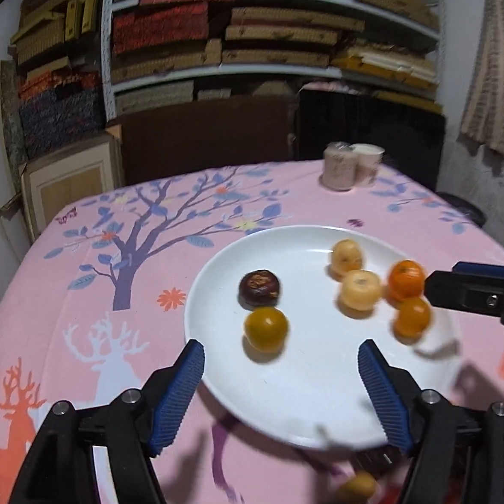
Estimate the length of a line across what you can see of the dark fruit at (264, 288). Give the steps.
True size: about 4.0 cm
Endpoints: (239, 288), (280, 288)
Size in the image = 280 - 239 = 41 px
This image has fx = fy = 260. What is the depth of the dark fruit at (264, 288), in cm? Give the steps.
Depth = focal length * true size / size in the image = 260 * 4.0 / 41 = 25.4 cm
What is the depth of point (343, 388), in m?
0.197
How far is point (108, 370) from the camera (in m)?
0.197
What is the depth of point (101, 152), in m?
0.925
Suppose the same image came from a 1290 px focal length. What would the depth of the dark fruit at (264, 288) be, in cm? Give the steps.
Depth = focal length * true size / size in the image = 1290 * 4.0 / 41 = 125.9 cm
